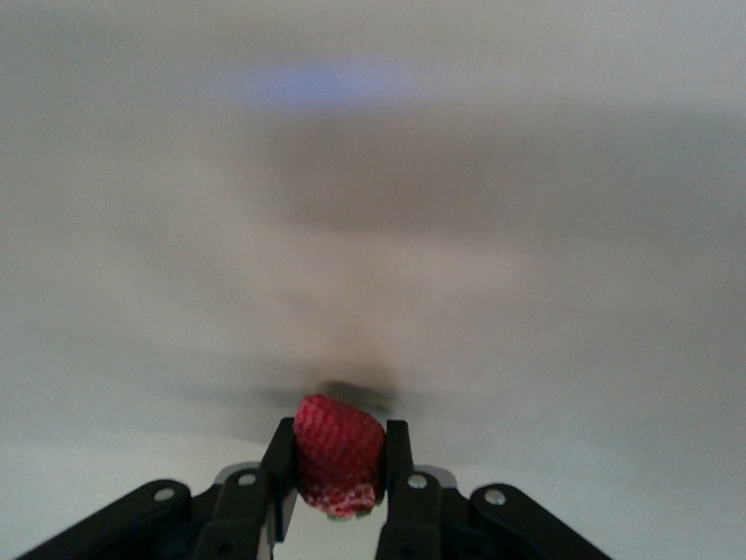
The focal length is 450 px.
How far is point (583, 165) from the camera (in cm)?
11.8
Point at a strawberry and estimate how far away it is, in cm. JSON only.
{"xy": [340, 440], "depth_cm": 13.8}
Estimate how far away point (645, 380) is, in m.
0.154
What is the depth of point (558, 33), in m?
0.103
